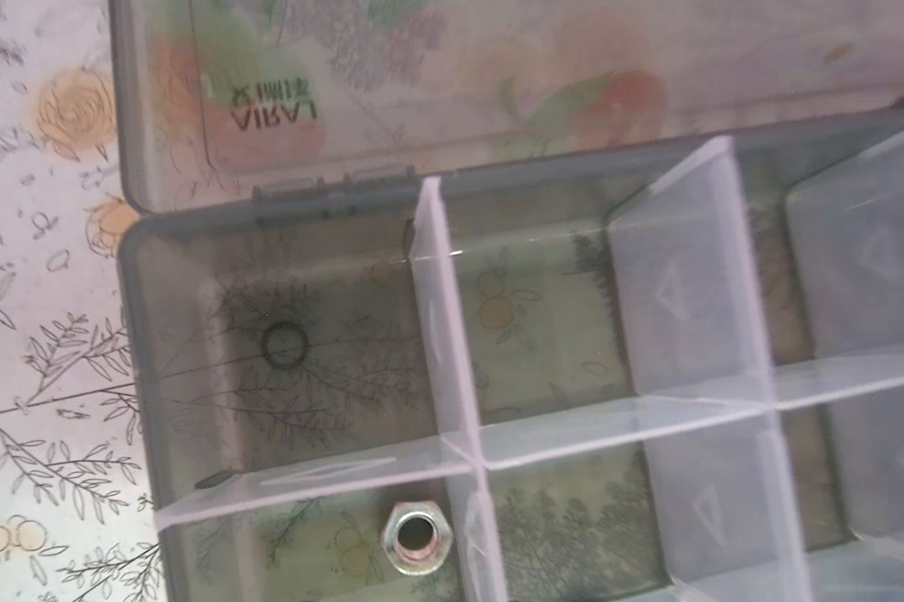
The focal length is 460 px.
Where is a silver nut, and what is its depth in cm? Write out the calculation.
Pixel: (419, 532)
Endpoints: (381, 538), (452, 538)
Size in pixels = 452 - 381 = 71 px
True size ≈ 2.3 cm
Distance from the camera = focal length · true size / size in pixels = 460 · 2.3 / 71 = 14.9 cm
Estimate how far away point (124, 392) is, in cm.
15.4
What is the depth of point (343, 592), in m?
0.156
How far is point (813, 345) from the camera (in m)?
0.173
